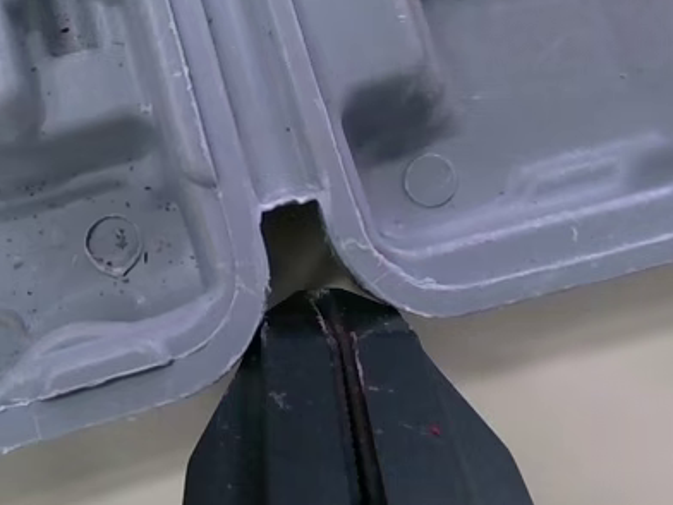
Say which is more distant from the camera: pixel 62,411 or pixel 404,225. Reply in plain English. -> That would be pixel 404,225.
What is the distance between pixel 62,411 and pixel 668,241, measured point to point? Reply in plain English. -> Just about 80 mm.
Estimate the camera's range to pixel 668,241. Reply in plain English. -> Roughly 93 mm from the viewpoint.
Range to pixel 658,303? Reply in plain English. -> 113 mm from the camera.
